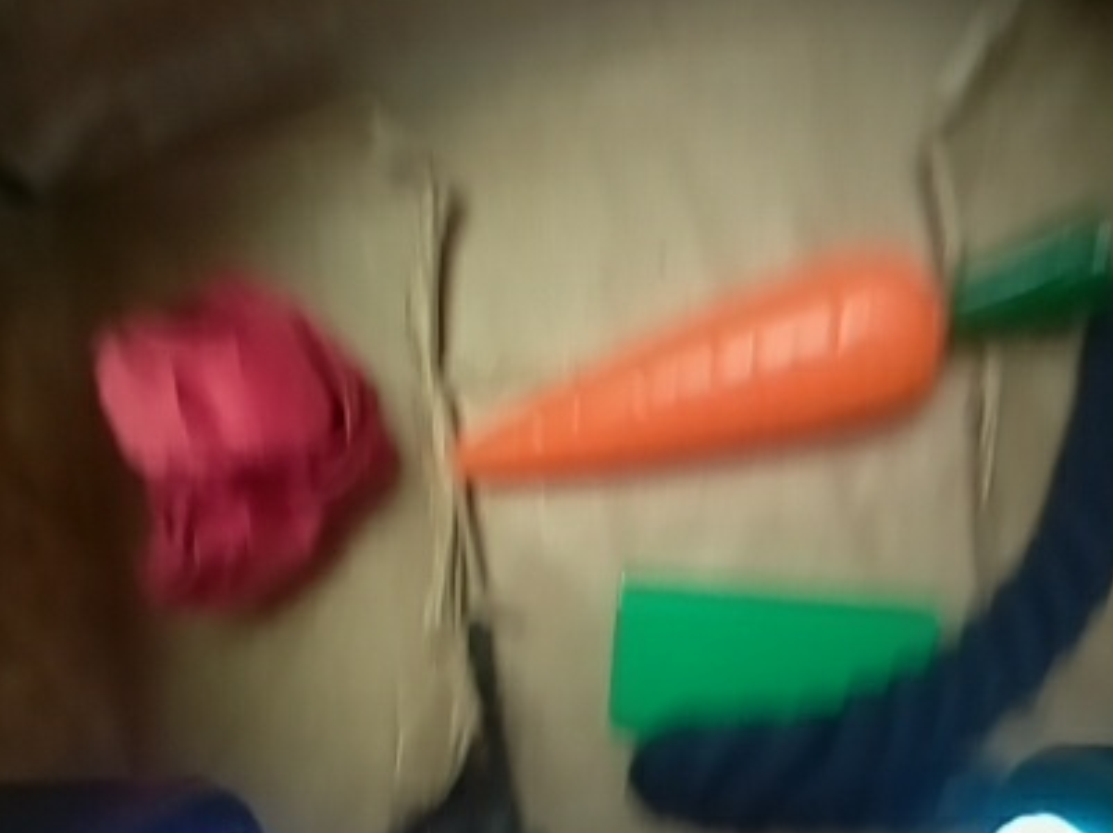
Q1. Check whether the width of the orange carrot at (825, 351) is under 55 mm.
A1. Yes

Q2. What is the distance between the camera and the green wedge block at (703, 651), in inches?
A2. Roughly 6.9 in.

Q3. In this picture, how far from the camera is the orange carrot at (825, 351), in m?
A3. Around 0.168 m.

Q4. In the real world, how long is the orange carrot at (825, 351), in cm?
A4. 9.7 cm end to end.

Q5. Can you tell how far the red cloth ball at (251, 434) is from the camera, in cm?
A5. It's about 15.0 cm away.

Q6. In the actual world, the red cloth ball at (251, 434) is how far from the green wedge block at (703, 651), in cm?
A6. 9.1 cm or so.

